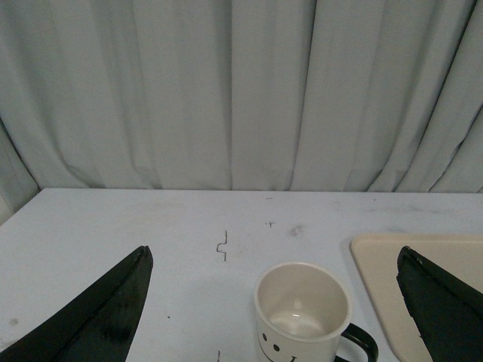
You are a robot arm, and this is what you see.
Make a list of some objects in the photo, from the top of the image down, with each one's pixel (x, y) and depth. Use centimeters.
- gray curtain: [320, 95], 47.7 cm
- white mug: [303, 311], 36.8 cm

